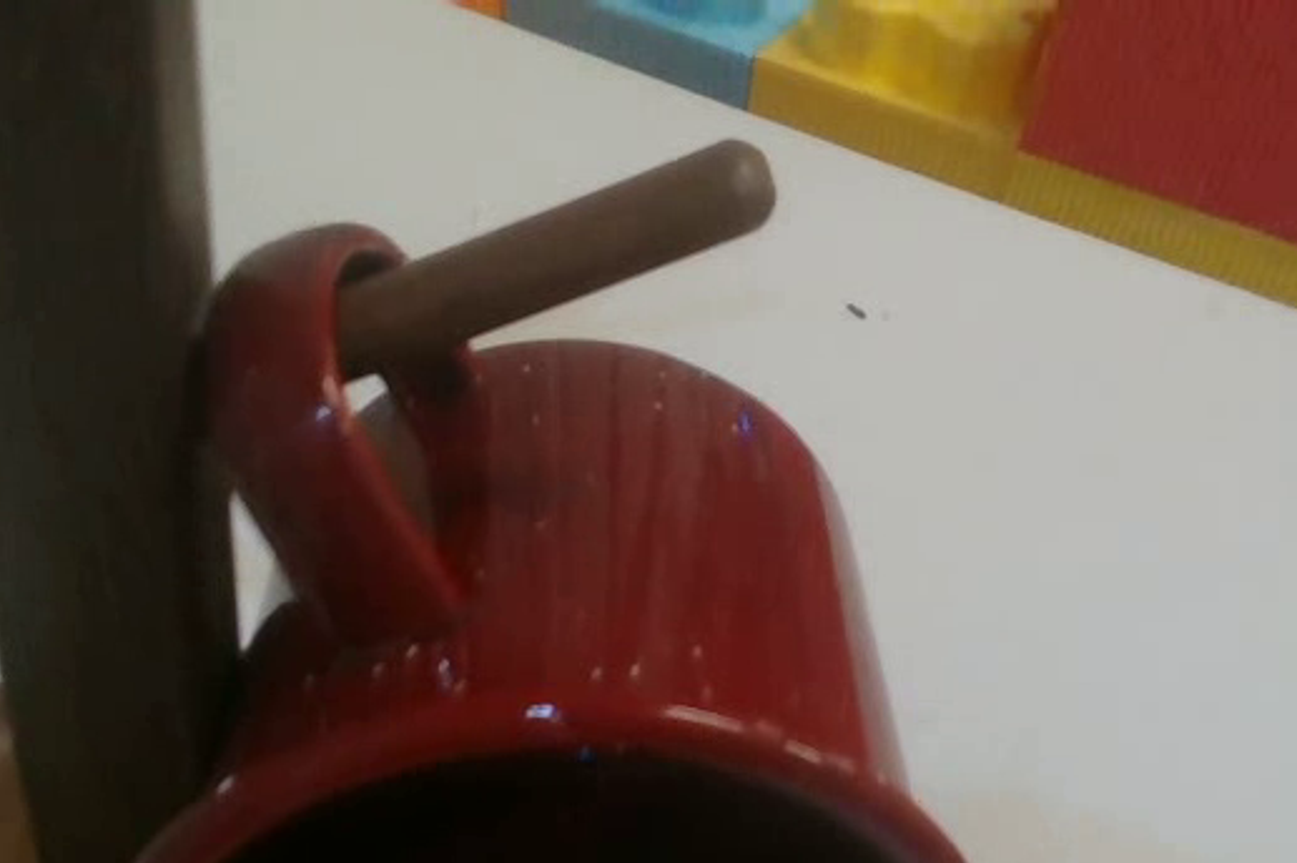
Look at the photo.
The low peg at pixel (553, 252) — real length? around 4.8 cm
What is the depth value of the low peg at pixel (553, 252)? Looks like 15.8 cm.
